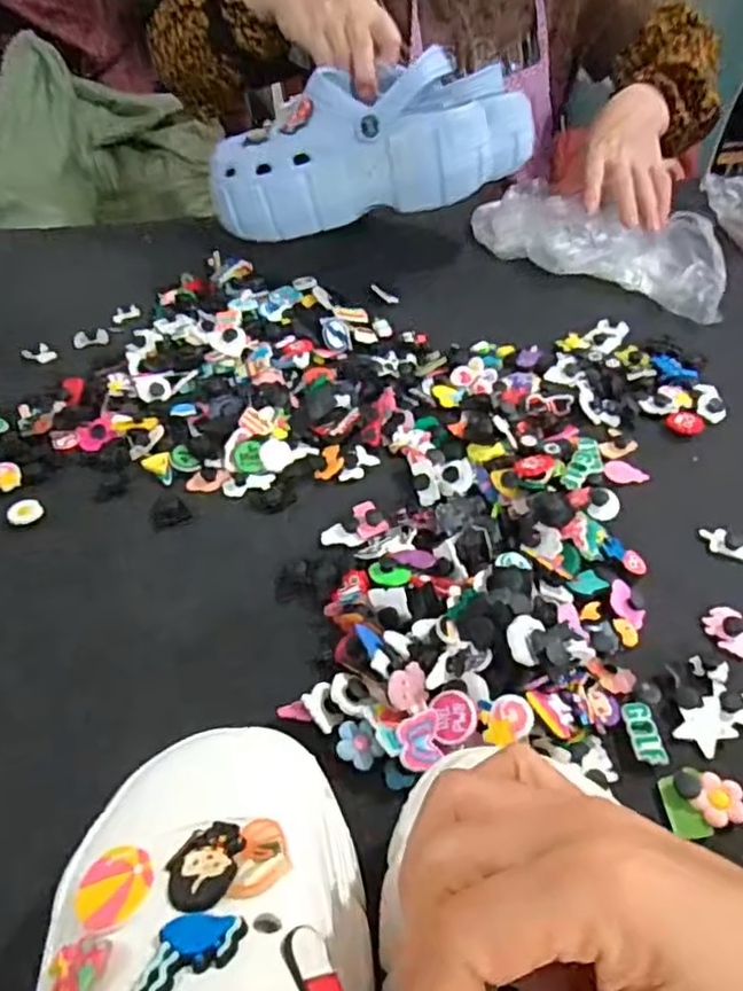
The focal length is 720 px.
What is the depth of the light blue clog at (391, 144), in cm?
60.1
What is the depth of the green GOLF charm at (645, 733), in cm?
34.5
